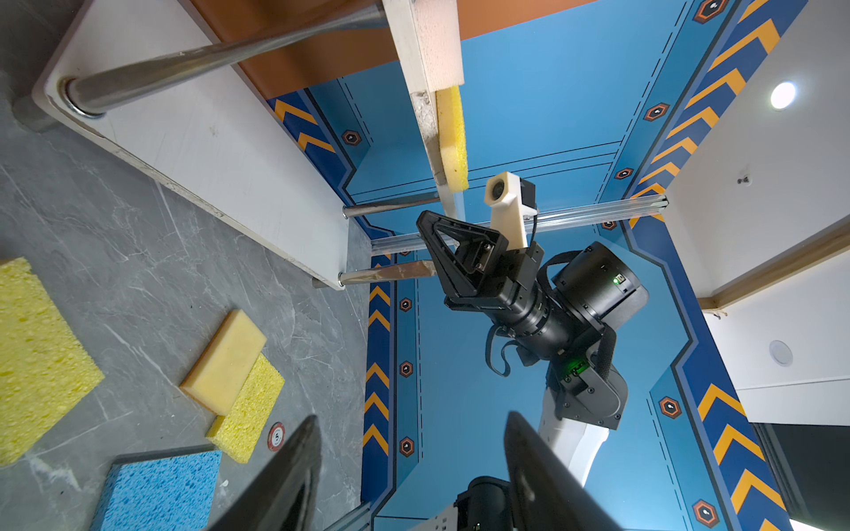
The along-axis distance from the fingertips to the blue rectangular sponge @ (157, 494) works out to 11.8 cm.
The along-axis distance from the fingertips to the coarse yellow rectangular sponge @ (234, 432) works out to 21.2 cm.
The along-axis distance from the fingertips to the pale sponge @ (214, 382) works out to 22.0 cm.
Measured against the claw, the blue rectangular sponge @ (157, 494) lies left.
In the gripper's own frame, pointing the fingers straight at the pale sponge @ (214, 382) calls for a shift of 25.5 cm left and 21.7 cm down.
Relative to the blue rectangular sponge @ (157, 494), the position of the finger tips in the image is higher.
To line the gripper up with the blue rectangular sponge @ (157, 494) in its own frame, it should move 26.7 cm left and 25.9 cm down.
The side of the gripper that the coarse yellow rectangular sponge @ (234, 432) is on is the left.
